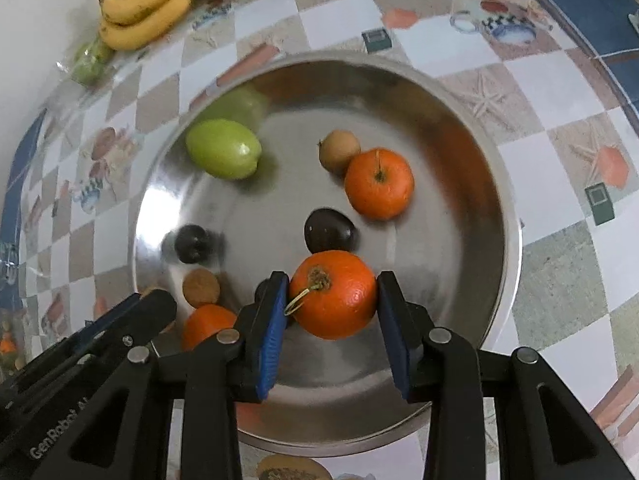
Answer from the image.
1. If someone at the camera is told to take the leftmost of the two, which do they pick, the orange seen at <332, 293> or the green mango?
The green mango.
2. Pick the item nearer the photo's left edge: the orange seen at <332, 293> or the green mango?
The green mango.
3. Towing the orange seen at <332, 293> and the green mango away from the lens together, is the orange seen at <332, 293> the trailing one?
Yes.
4. If you cropped rows off the bottom of the photo one at a time, which of the small brown fruit seen at <339, 148> or the orange seen at <332, 293> would disappear first?
The orange.
